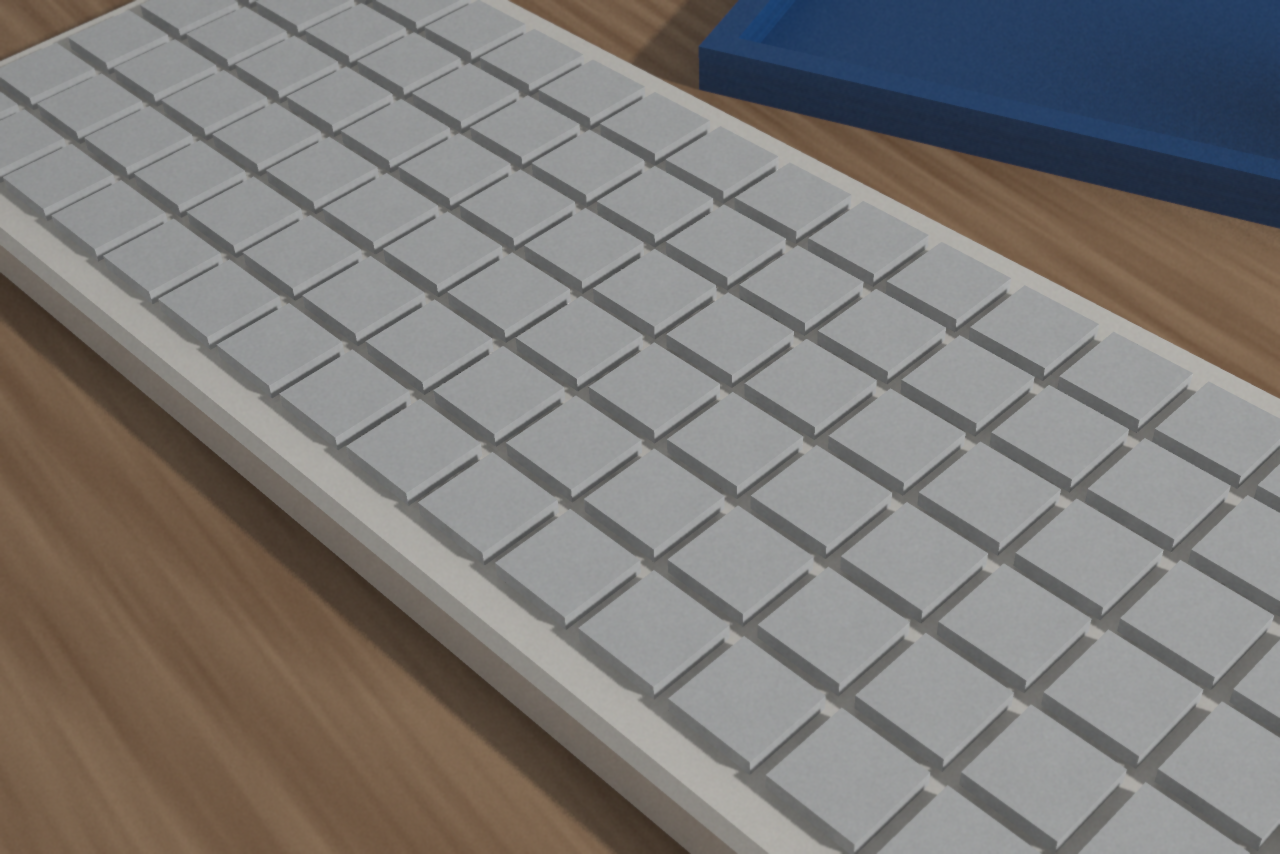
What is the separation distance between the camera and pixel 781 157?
35.1 cm

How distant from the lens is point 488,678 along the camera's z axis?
271 millimetres

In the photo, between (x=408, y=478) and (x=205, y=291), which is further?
(x=205, y=291)

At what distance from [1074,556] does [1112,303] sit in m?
0.086

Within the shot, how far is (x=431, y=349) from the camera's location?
0.307 meters

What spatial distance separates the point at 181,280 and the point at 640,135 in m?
0.096

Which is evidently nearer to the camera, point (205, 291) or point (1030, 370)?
point (1030, 370)

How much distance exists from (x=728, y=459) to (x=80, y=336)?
0.443 feet

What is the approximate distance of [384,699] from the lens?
0.273 m

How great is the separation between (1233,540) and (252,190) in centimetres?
19.6

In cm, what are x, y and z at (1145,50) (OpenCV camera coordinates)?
(11.5, -8.6, 39.5)

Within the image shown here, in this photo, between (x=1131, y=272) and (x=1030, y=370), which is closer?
(x=1030, y=370)

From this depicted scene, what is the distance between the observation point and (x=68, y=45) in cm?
39.3

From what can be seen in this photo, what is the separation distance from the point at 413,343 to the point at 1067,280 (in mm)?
130

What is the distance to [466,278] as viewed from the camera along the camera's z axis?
32.6cm

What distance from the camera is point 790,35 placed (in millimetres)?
405

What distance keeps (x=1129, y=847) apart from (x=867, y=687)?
0.138ft

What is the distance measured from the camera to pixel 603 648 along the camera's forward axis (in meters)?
0.257

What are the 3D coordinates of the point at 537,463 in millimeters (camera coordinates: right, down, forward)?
(-17, 6, 285)

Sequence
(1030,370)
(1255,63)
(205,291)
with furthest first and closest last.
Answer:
(1255,63)
(205,291)
(1030,370)

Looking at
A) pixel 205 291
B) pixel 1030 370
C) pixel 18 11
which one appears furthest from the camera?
pixel 18 11

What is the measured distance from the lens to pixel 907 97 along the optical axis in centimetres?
37.1

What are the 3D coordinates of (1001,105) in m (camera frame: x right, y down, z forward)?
(0.076, -0.068, 0.366)
